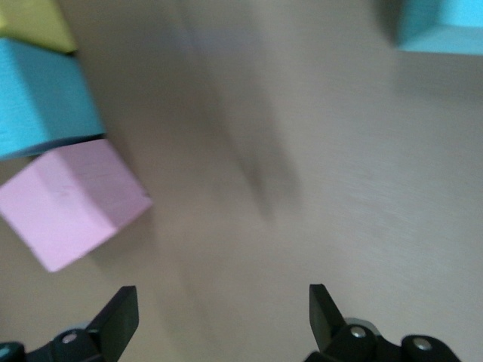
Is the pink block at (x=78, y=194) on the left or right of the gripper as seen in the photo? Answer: Left, as far as I can tell.
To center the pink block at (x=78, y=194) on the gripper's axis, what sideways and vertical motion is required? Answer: Move the gripper 92 mm to the left and 50 mm up.
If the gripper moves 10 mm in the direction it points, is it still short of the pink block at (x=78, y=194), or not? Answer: Yes.
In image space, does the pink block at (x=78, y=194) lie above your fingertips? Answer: Yes.
